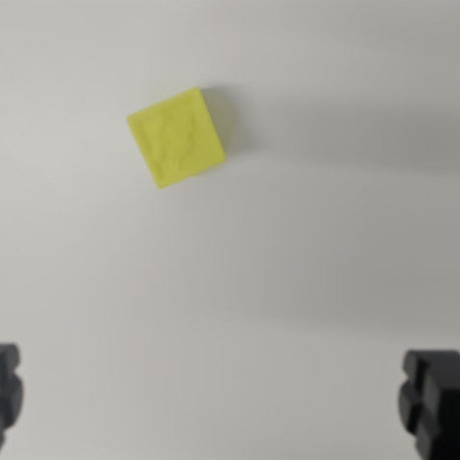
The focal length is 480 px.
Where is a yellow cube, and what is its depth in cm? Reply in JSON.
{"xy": [174, 133], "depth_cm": 33.6}
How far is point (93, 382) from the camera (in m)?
0.440
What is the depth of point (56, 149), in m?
0.393
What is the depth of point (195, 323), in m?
0.424
